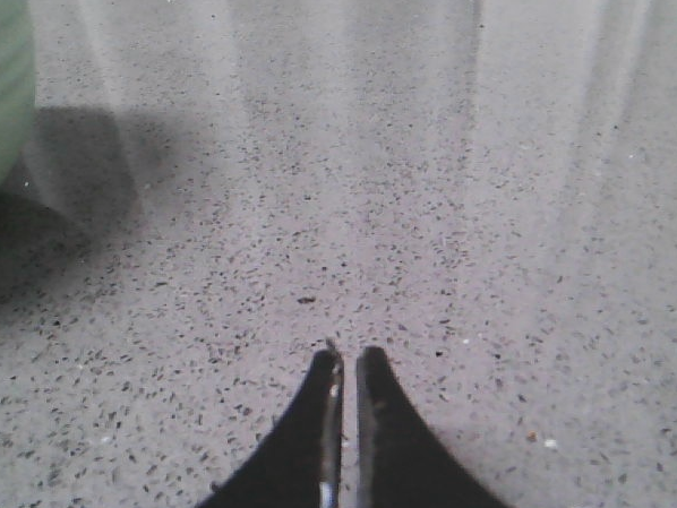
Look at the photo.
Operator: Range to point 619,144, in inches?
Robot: About 10.6 in.
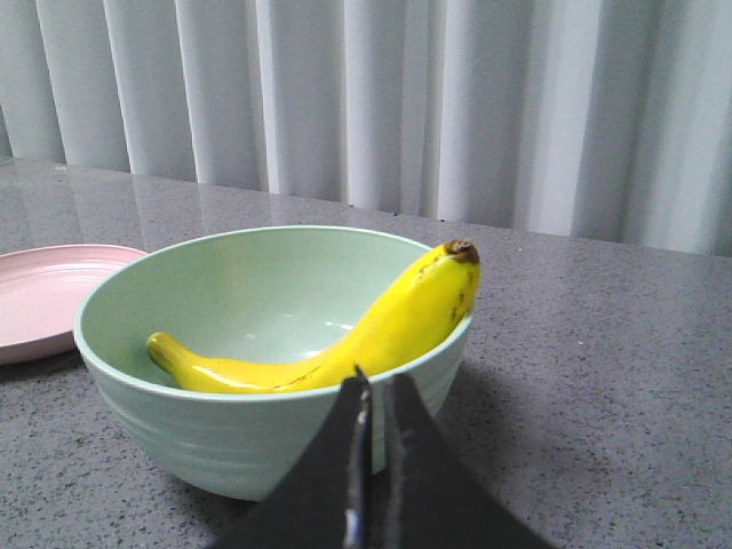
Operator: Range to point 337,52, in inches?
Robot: About 28.9 in.
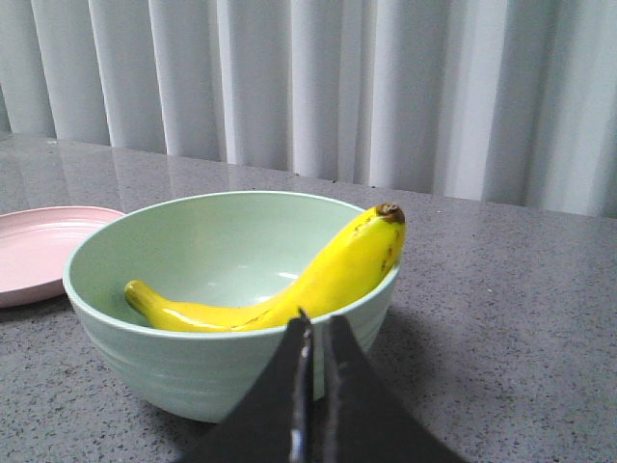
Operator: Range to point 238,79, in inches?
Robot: About 30.7 in.
